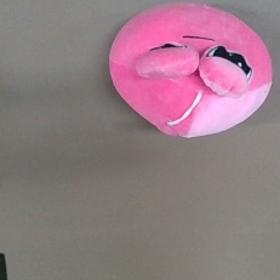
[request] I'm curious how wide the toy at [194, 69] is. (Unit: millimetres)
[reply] roughly 169 millimetres
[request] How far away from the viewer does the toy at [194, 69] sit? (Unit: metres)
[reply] roughly 0.457 metres
